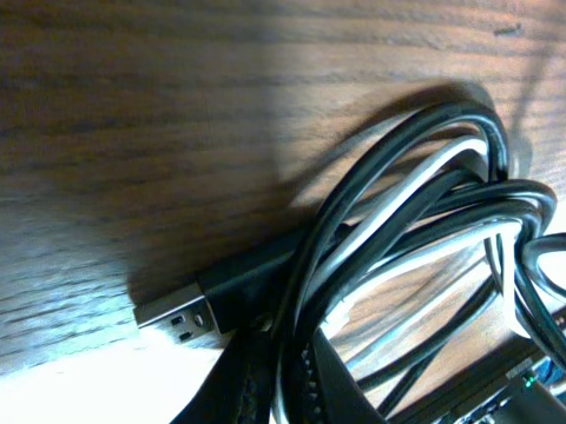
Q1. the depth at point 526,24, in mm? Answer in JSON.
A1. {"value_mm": 76}

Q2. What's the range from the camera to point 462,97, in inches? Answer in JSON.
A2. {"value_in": 3.2}

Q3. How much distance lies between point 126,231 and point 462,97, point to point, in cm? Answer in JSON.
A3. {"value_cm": 7.1}

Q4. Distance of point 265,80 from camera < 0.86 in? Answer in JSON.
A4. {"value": false}

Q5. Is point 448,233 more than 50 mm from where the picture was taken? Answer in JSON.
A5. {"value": true}

